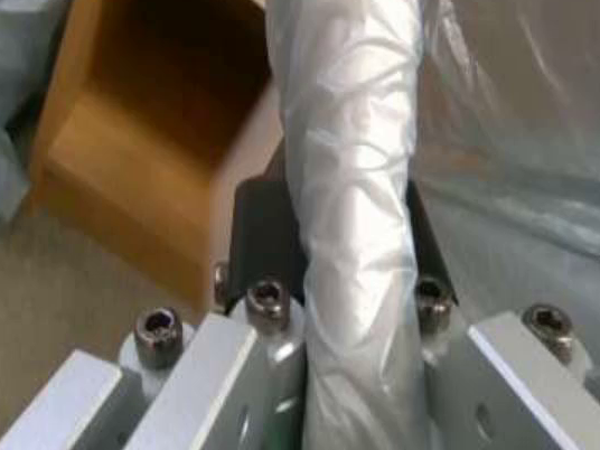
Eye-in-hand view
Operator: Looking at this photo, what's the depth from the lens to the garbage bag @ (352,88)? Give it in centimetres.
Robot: Approx. 10.3 centimetres
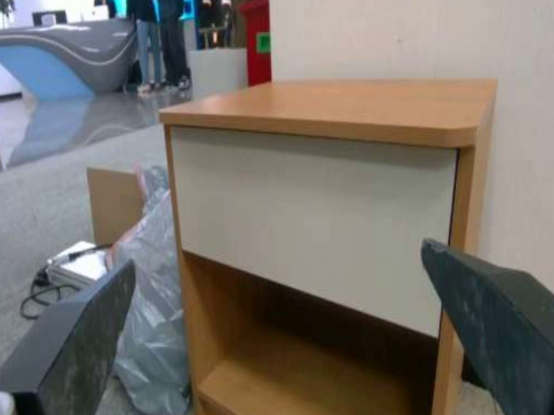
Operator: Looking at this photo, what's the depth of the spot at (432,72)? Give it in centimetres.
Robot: Approx. 64.6 centimetres
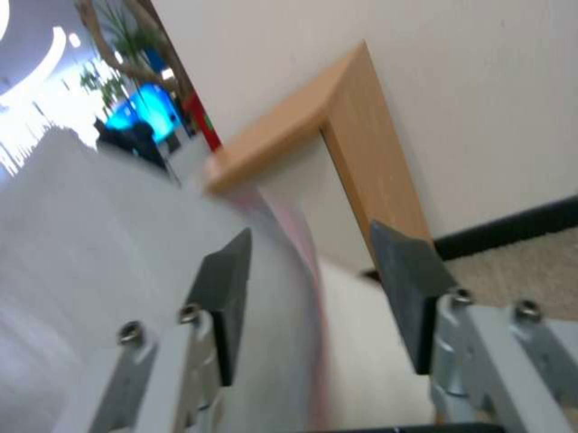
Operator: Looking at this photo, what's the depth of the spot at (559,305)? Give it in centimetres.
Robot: Approx. 50.4 centimetres
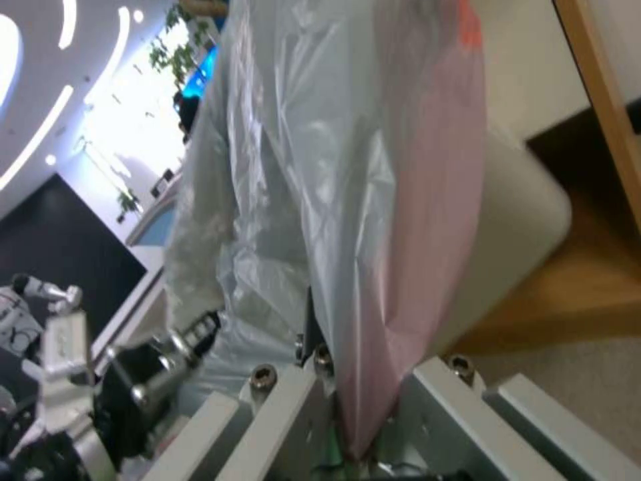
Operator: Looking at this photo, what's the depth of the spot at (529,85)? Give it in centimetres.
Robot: Approx. 32.7 centimetres
